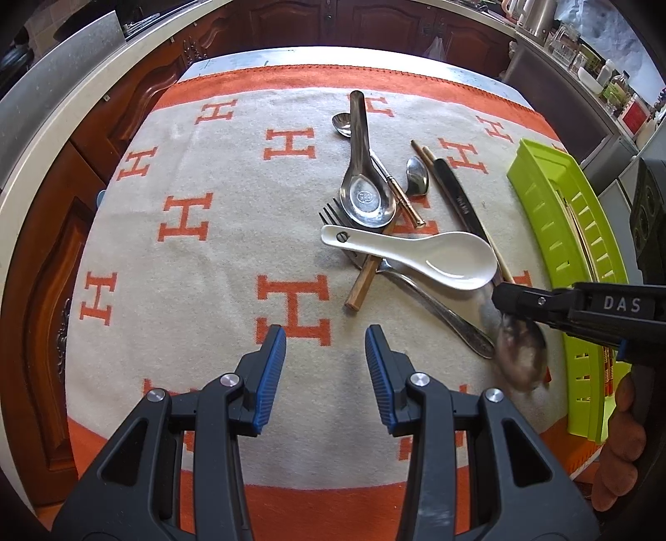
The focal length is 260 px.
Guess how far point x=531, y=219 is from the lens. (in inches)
Approximately 7.4 inches
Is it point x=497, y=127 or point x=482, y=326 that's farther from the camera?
Point x=497, y=127
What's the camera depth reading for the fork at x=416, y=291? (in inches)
Approximately 6.3 inches
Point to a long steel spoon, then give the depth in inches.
x=520, y=346, 4.9 inches
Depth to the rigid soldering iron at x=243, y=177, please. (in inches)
I can't spot any rigid soldering iron.
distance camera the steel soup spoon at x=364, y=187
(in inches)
Approximately 7.6 inches
